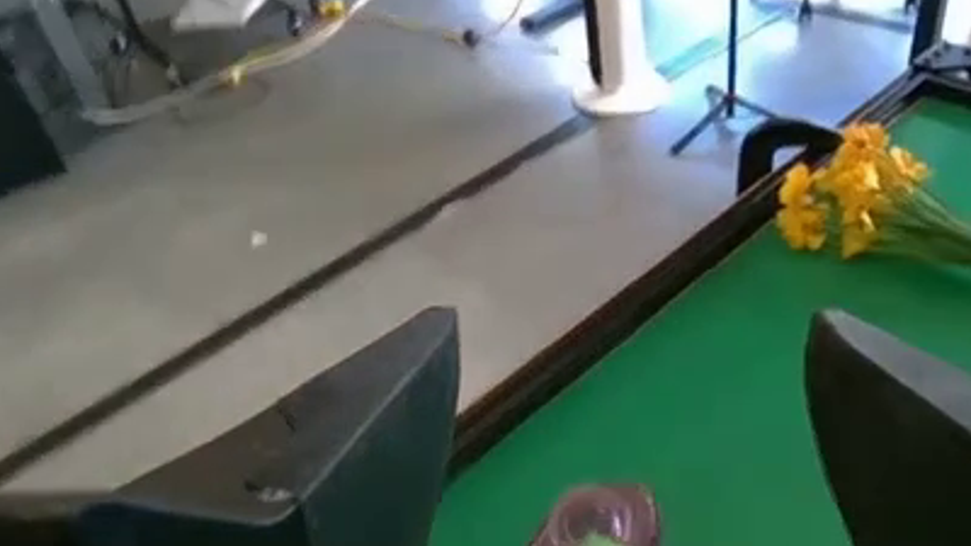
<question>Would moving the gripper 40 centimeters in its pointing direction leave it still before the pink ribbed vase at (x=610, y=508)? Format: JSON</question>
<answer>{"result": false}</answer>
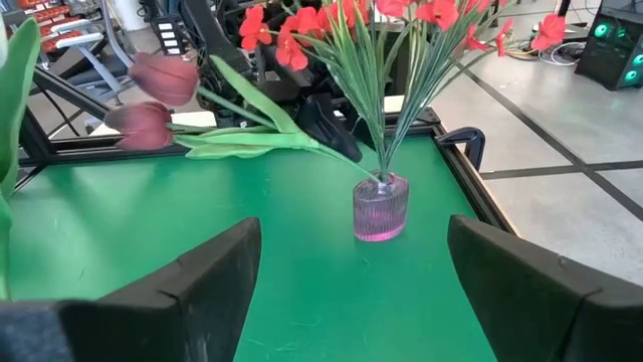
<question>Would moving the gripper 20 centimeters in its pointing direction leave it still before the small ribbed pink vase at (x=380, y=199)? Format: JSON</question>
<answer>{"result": true}</answer>
